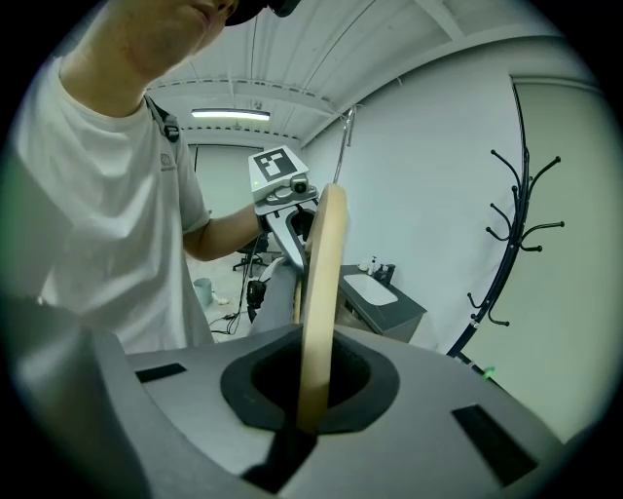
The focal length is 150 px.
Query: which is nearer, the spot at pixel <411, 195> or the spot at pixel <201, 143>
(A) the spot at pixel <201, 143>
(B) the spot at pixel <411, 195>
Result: B
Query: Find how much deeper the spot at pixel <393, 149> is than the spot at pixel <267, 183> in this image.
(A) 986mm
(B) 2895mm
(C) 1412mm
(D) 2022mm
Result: A
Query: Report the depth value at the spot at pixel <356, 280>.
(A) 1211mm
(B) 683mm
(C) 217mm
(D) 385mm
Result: A
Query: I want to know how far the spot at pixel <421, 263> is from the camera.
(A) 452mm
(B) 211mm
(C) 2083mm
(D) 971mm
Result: D
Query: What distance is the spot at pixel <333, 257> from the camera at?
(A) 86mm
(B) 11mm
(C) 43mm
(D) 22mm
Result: A
